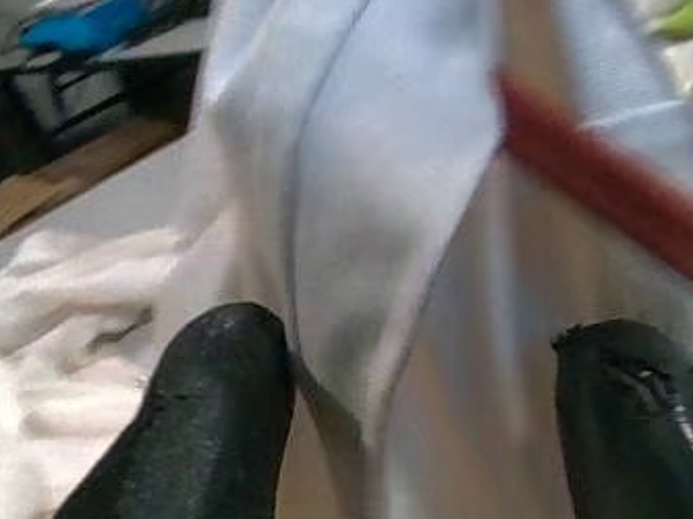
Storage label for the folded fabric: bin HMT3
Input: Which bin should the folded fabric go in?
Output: The folded fabric should go in bin HMT3.
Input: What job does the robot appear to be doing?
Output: Handling clothes or fabric
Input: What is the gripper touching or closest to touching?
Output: Pale, draped fabric
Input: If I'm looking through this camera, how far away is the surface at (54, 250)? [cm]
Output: 61.4 centimetres
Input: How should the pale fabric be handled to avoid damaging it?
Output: Grip it gently and don't tug
